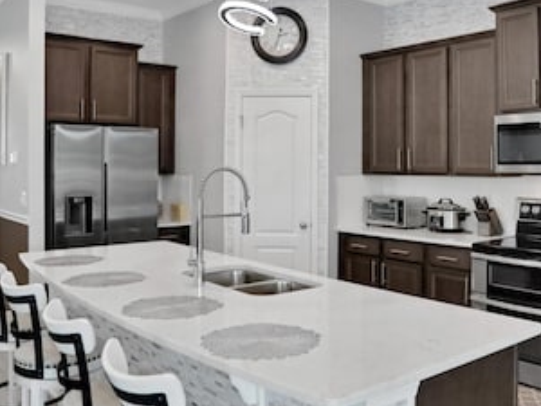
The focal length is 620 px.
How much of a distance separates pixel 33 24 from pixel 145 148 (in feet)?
4.47

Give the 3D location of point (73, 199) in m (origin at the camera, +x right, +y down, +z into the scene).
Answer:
(-1.60, -0.04, 5.18)

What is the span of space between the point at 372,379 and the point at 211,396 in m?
1.08

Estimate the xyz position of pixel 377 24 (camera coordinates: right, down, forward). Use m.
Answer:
(0.99, -1.64, 5.53)

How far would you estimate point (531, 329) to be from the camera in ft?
6.90

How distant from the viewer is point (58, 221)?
513cm

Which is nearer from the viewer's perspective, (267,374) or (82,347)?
(267,374)

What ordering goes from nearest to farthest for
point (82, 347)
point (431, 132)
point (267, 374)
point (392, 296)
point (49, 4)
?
1. point (267, 374)
2. point (82, 347)
3. point (392, 296)
4. point (431, 132)
5. point (49, 4)

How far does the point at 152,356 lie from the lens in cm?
292

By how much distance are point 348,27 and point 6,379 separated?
373 cm

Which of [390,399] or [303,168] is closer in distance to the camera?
[390,399]

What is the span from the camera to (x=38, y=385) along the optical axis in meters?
2.76

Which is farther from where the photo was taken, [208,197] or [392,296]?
[208,197]

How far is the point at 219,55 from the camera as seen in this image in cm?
548

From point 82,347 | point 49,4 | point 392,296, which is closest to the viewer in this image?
point 82,347

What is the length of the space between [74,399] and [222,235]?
10.6ft

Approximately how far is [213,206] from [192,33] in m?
1.70

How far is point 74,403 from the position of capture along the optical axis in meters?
2.32

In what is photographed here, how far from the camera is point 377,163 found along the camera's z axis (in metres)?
5.35

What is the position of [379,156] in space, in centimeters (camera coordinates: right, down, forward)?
(96, -41, 534)

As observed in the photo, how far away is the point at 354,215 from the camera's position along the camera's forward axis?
17.8ft

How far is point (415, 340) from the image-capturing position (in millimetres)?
1947

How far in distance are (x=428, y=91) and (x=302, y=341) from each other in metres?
3.45
